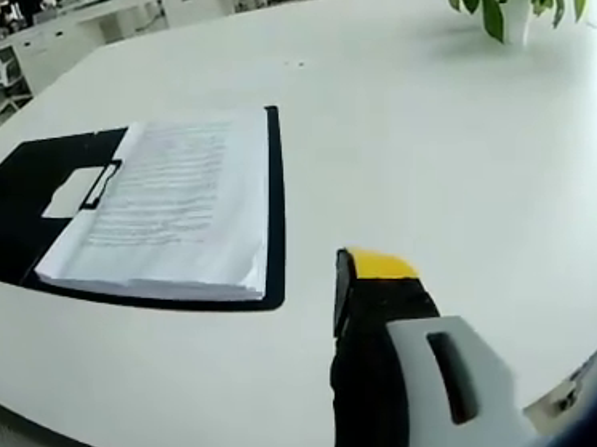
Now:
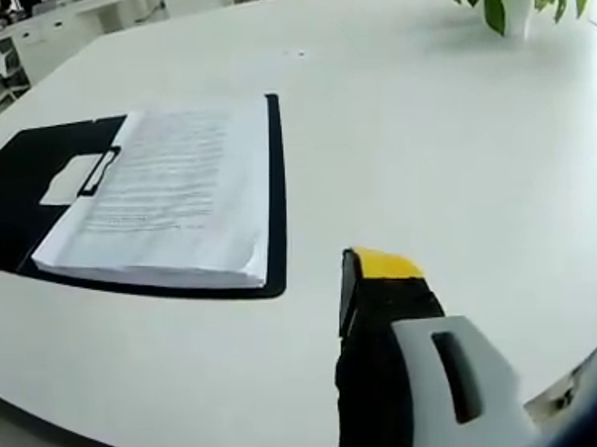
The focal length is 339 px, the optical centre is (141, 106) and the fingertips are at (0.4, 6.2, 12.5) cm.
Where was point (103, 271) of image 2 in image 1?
[105, 284]
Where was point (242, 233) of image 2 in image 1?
[242, 246]
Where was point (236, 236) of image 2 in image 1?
[235, 249]
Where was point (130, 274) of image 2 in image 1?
[132, 287]
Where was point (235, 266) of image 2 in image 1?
[234, 279]
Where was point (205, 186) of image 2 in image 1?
[205, 200]
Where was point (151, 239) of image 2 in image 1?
[152, 253]
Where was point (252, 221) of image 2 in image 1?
[251, 234]
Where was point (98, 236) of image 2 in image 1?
[100, 249]
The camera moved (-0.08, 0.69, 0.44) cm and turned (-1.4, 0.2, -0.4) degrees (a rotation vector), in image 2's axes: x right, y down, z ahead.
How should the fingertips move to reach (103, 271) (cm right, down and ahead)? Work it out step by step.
Match in image 1: (105, 284)
Lens distortion: too large to triangulate
Estimated depth ≈ 26.5 cm
Right of the camera ≈ -3.3 cm
Down from the camera ≈ 14.1 cm
From the fingertips = (right, down, depth) − fingertips = (-3.3, 14.1, 26.5) − (0.4, 6.2, 12.5) = (-3.7, 7.9, 14.0) cm
Is that point where the fingertips would close? no
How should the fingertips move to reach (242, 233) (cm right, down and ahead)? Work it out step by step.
Match in image 1: (242, 246)
Lens distortion: too large to triangulate
Estimated depth ≈ 25.2 cm
Right of the camera ≈ 8.1 cm
Down from the camera ≈ 10.2 cm
From the fingertips = (right, down, depth) − fingertips = (8.1, 10.2, 25.2) − (0.4, 6.2, 12.5) = (7.7, 4.0, 12.7) cm
Is that point where the fingertips would close? no
